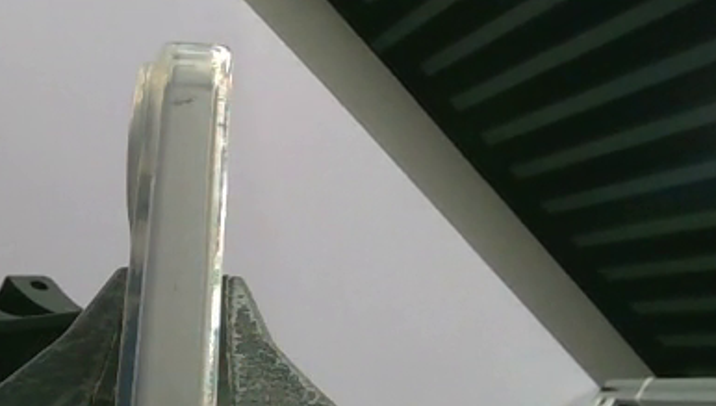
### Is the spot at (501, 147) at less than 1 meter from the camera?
No

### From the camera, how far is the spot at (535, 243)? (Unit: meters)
About 3.221 meters

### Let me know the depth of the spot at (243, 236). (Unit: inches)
About 33.5 inches

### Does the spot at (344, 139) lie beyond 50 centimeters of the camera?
Yes

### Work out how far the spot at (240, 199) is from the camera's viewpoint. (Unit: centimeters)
About 85.9 centimeters

